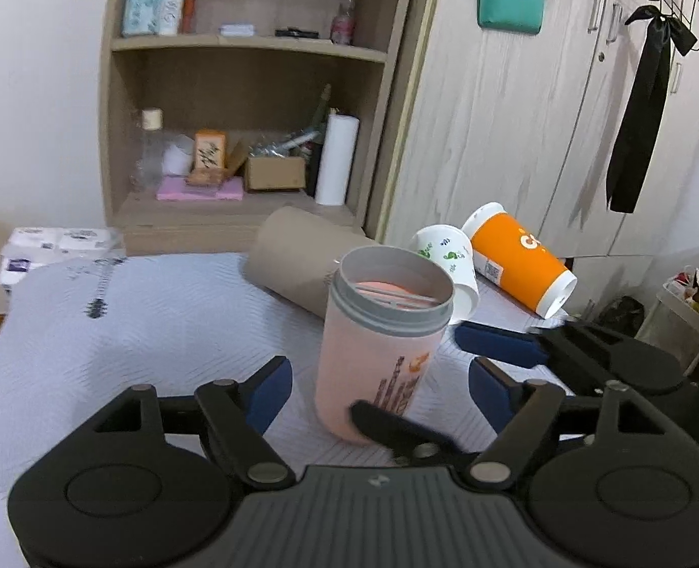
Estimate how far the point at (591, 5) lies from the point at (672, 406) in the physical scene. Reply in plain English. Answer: In the real scene, the point at (672, 406) and the point at (591, 5) are separated by 78.3 centimeters, point to point.
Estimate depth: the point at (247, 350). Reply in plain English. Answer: The point at (247, 350) sits 27.6 centimeters from the camera.
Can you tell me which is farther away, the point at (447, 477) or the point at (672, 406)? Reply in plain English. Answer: For the point at (447, 477) versus the point at (672, 406), the deeper object is the point at (672, 406).
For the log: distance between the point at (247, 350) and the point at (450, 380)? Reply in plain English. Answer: In the real scene, the point at (247, 350) and the point at (450, 380) are separated by 15.8 centimeters, point to point.
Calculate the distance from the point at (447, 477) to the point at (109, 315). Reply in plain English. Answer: The distance from the point at (447, 477) to the point at (109, 315) is 30.5 centimeters.
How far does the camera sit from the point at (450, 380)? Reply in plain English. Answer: The depth of the point at (450, 380) is 28.4 centimeters.
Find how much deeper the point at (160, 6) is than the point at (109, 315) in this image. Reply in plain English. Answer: In this image, the point at (160, 6) is behind the point at (109, 315) by roughly 15.3 centimeters.
